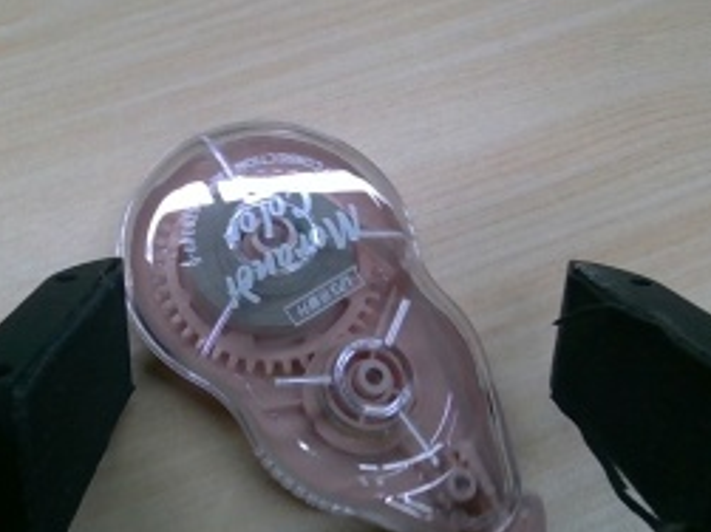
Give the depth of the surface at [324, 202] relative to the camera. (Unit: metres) 0.10 metres
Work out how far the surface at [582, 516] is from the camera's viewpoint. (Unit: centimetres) 11 centimetres
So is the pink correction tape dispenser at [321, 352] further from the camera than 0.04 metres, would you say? Yes
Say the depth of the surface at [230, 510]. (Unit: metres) 0.10 metres
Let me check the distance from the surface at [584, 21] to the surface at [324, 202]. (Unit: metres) 0.11 metres
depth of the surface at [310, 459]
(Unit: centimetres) 10 centimetres
